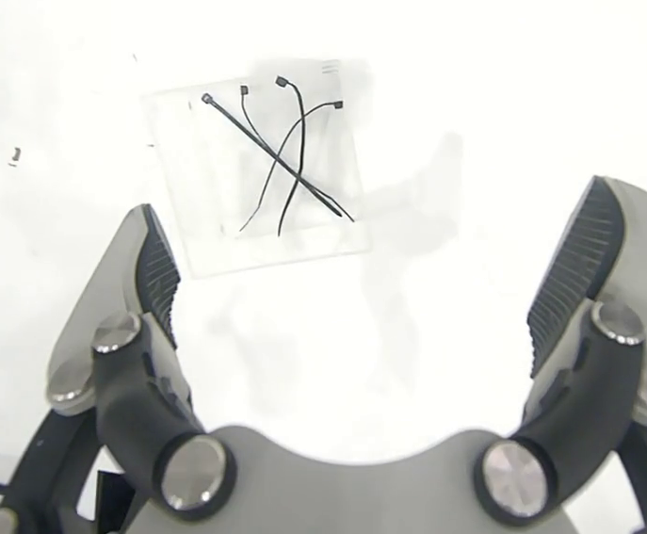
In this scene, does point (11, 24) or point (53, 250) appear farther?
point (53, 250)

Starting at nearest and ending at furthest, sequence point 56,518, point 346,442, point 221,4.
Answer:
point 56,518 → point 221,4 → point 346,442

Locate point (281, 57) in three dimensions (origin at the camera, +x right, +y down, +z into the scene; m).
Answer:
(-0.023, -0.111, 0.206)

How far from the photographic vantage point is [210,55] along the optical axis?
0.684ft

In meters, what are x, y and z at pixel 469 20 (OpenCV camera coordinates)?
(0.075, -0.127, 0.188)

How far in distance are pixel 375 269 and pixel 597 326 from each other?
0.182m

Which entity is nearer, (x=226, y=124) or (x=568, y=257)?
(x=568, y=257)

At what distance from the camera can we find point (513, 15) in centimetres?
18.5

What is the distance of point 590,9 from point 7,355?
0.402m

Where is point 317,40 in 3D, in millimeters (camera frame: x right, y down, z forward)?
(-3, -118, 200)

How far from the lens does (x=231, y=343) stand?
0.289 meters

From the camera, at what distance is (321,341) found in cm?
28.2

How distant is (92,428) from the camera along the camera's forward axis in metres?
0.093

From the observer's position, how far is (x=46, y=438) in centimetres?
8.9

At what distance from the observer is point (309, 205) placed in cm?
24.2

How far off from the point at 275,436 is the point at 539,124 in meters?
0.264

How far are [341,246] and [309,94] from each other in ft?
0.293

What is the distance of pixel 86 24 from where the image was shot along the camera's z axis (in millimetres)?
208

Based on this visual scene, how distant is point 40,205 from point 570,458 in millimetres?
284

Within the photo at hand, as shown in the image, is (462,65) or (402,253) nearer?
(462,65)

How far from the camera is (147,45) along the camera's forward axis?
20.9 centimetres

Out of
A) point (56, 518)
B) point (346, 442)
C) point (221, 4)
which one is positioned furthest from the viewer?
point (346, 442)
